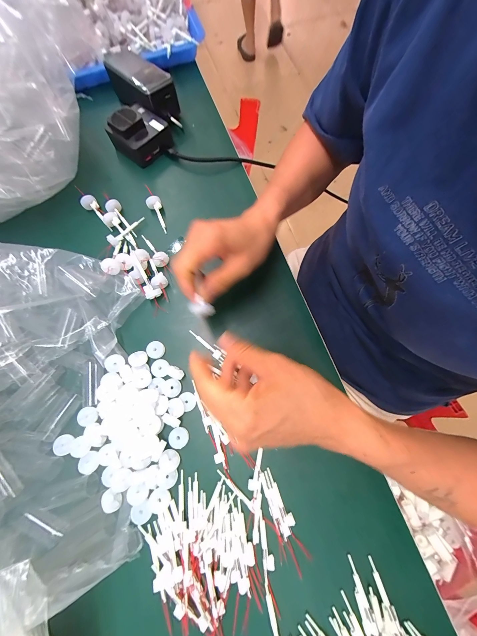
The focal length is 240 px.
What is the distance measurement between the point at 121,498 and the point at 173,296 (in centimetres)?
22.7

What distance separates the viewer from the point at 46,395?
0.896ft

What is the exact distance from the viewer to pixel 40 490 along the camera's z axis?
243 mm

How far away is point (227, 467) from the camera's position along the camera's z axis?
24.9cm

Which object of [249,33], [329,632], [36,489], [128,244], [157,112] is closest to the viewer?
[329,632]

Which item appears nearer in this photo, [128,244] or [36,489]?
[36,489]

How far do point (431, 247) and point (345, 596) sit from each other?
31.6cm

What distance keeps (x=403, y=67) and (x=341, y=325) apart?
275mm

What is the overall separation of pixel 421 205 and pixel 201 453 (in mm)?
303

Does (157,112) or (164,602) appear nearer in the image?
(164,602)

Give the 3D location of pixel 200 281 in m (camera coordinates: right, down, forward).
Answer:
(-0.037, -0.035, 0.233)

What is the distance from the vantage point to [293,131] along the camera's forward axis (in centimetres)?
148.2

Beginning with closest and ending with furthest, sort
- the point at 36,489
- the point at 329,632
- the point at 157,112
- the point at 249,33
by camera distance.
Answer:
the point at 329,632
the point at 36,489
the point at 157,112
the point at 249,33

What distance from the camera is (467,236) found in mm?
171

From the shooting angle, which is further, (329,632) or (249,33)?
(249,33)

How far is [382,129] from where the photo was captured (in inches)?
6.92

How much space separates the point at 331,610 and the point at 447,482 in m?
0.165

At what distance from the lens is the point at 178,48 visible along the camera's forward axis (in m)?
0.435

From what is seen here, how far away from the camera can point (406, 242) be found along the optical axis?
185 mm

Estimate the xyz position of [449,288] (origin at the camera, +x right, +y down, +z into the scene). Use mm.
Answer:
(152, -21, 171)

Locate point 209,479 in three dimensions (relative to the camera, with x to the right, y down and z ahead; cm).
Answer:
(-3.1, 17.0, 24.9)

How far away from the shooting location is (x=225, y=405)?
0.551ft

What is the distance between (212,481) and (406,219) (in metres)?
0.301
